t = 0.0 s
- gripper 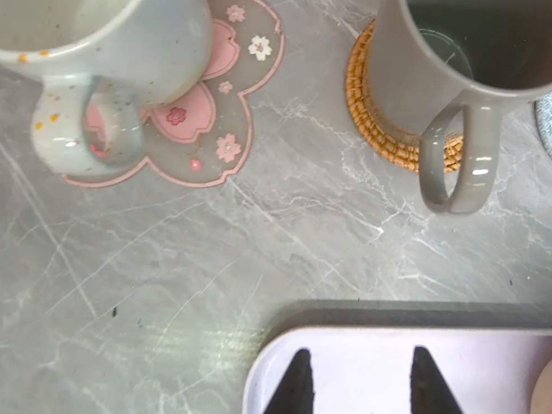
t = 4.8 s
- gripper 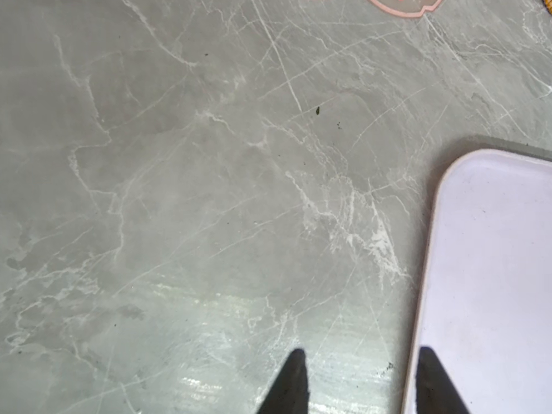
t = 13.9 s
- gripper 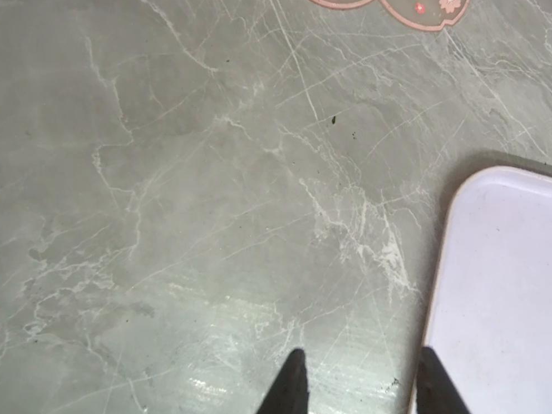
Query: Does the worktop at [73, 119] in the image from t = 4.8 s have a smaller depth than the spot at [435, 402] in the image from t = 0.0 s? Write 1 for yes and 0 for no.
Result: 0
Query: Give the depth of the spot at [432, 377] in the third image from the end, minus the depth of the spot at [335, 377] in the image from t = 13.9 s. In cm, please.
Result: -14.7 centimetres
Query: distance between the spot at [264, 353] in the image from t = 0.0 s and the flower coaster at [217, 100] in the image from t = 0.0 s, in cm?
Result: about 14.0 centimetres
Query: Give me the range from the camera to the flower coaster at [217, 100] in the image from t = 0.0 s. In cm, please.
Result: about 24.1 centimetres
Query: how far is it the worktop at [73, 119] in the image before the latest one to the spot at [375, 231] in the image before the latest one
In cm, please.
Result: about 18.2 centimetres
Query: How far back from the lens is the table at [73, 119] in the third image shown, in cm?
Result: about 24.5 centimetres
